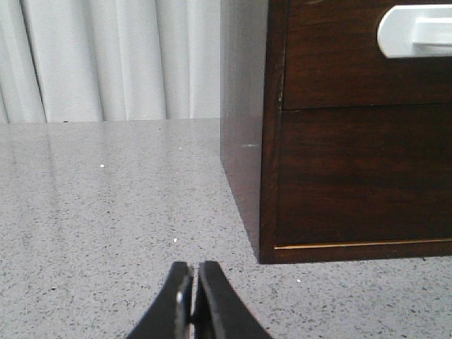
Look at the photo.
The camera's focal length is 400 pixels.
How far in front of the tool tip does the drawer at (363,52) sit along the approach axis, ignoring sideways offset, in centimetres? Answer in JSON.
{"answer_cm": 16.1}
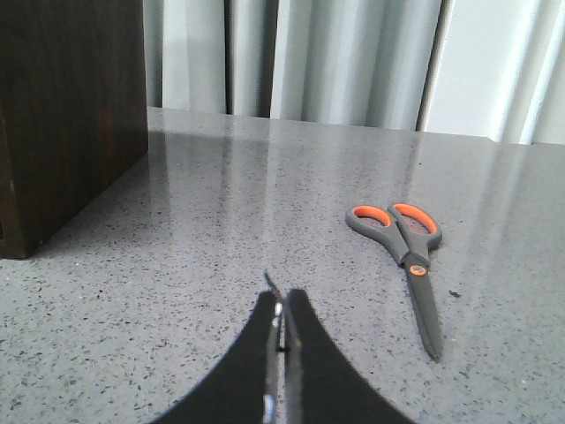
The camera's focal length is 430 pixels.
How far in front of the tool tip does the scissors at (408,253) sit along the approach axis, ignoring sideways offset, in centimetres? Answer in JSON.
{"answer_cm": 19.1}
